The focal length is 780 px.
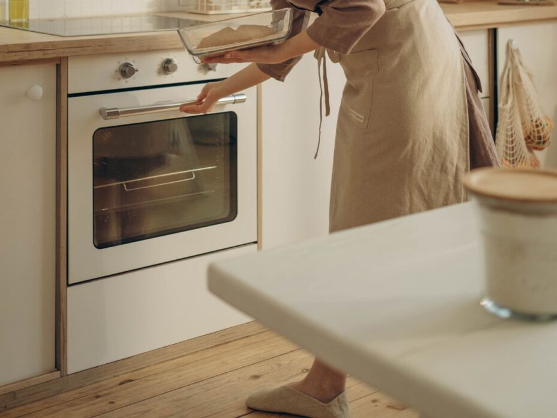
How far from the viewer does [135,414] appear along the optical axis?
193 cm

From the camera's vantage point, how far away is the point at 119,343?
6.88ft

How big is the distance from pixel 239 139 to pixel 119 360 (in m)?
0.69

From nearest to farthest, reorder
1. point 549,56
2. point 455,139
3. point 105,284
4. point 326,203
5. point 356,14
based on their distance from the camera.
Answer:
point 356,14 → point 455,139 → point 105,284 → point 326,203 → point 549,56

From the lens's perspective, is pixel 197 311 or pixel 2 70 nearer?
pixel 2 70

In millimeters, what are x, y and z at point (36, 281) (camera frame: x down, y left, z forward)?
(178, 597, 1927)

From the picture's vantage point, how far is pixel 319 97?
2347mm

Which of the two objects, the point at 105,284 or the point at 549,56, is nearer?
the point at 105,284

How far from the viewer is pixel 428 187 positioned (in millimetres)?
1685

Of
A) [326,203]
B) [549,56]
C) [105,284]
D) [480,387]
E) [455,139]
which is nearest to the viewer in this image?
[480,387]

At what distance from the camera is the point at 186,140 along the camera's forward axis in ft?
6.97

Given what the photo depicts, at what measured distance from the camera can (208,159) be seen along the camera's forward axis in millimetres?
2170

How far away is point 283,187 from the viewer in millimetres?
2332

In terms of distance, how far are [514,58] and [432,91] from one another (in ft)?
3.87

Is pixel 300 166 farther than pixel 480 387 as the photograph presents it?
Yes

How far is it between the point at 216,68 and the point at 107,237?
0.54 metres

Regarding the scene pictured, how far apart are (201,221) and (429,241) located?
1425mm

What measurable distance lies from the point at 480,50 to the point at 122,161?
4.38ft

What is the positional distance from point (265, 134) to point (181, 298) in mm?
526

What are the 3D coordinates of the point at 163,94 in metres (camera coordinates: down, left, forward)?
(-0.30, 0.30, 2.03)

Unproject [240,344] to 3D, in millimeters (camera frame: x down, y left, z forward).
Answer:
(403, 112, 2323)

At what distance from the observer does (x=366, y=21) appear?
1.34 meters

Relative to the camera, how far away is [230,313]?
2.30 metres
